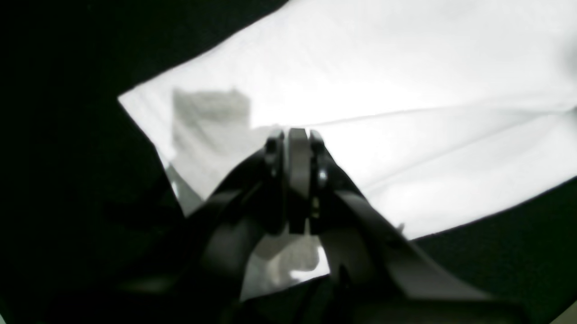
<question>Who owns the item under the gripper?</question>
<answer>Can't tell from the photo.</answer>
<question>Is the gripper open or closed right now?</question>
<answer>The gripper looks closed, with its two fingers together.</answer>
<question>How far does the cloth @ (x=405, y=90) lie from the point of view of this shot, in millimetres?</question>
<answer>163</answer>
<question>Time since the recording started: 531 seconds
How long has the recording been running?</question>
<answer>The recording has been running for 531 seconds.</answer>
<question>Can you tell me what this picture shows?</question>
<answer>A dark gripper is positioned over a white, folded cloth lying on a black surface.</answer>
